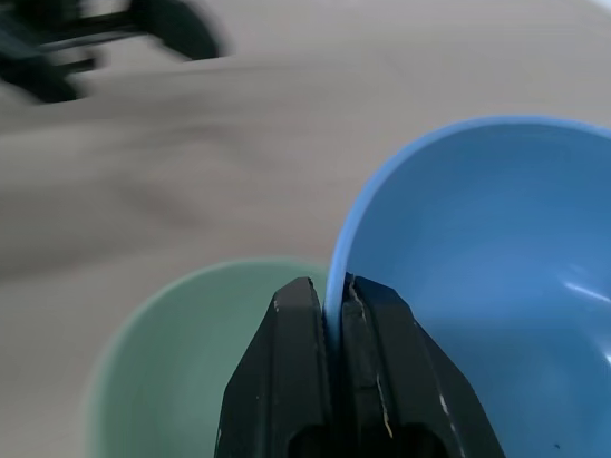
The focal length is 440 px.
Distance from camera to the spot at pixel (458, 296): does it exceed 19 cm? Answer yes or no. No.
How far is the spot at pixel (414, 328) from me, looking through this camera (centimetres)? 7.1 cm.
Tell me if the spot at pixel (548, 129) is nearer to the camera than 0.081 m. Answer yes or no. No.
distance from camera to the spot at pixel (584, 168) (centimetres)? 12.3 cm.
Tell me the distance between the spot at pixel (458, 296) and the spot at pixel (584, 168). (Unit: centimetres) 4.9 cm.
